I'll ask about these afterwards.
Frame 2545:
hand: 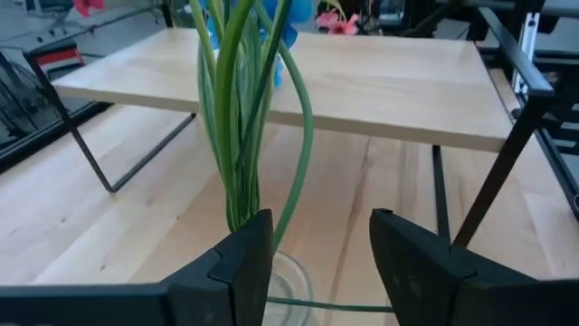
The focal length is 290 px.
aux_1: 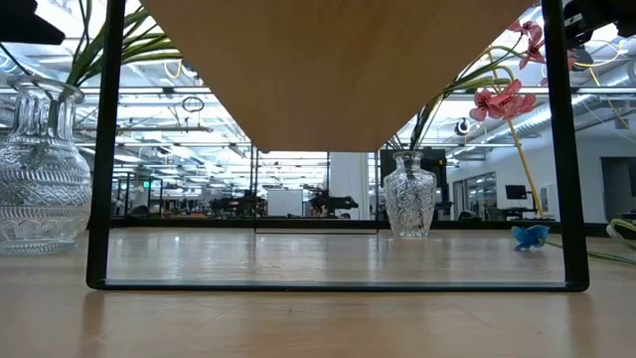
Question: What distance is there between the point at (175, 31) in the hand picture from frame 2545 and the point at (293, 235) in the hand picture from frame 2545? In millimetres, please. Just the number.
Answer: 331

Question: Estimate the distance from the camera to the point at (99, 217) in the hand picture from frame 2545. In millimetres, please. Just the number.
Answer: 344

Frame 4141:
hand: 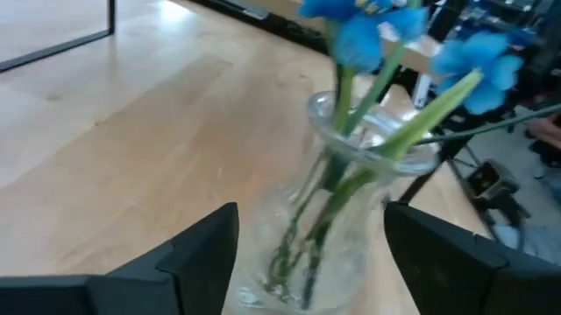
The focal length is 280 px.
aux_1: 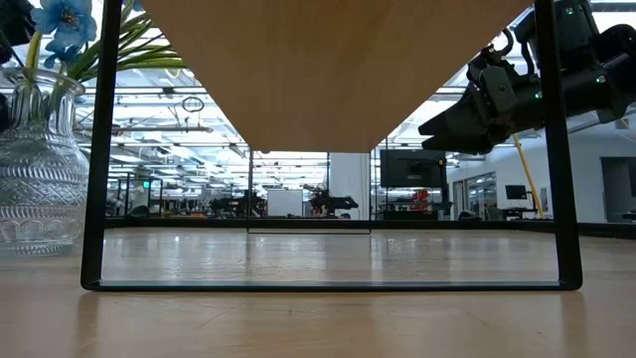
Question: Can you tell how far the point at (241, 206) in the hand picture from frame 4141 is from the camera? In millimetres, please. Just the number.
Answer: 236

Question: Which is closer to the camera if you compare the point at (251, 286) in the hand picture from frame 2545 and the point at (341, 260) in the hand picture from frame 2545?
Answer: point at (251, 286) in the hand picture from frame 2545

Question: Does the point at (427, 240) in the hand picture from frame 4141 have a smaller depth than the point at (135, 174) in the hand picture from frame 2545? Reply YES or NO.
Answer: YES.

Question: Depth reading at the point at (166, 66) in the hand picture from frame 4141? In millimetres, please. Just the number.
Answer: 380

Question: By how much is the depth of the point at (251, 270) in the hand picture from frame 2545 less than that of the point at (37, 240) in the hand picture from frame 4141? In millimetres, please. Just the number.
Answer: 88

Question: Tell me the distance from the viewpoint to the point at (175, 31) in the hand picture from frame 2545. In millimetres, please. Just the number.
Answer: 415

